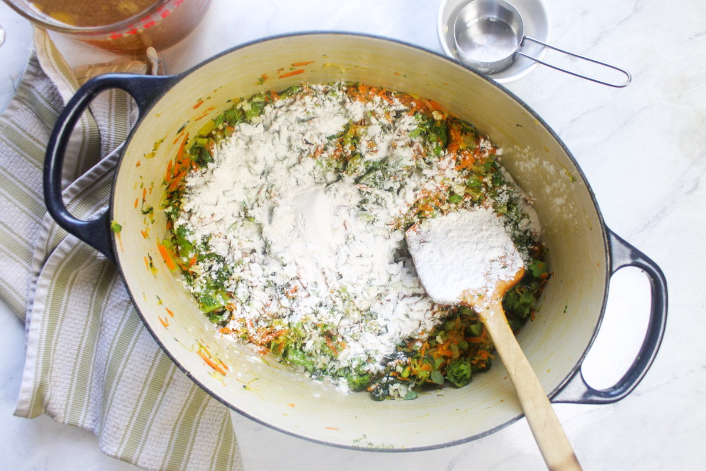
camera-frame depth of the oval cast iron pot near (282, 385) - 41.9 cm
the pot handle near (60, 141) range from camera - 33.3 cm
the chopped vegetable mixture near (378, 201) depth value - 41.5 cm
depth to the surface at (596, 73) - 45.1 cm
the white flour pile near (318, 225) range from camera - 40.8 cm
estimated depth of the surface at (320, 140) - 41.6 cm
